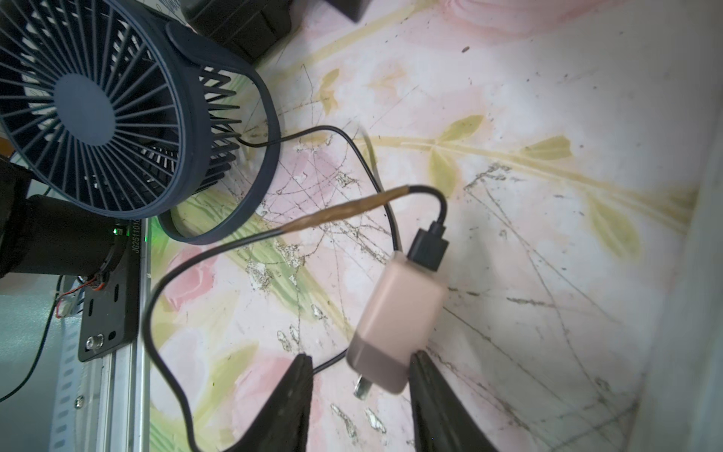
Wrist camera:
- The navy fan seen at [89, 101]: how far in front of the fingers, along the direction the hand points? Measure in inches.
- Still 3.9 inches.
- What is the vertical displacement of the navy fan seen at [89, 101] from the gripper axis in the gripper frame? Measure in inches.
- Target offset 3.2 inches up.
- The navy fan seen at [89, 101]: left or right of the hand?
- Left for the navy fan seen at [89, 101].
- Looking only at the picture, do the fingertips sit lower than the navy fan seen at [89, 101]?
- Yes.
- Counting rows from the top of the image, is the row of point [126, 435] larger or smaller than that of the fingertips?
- The row number is larger for point [126, 435].
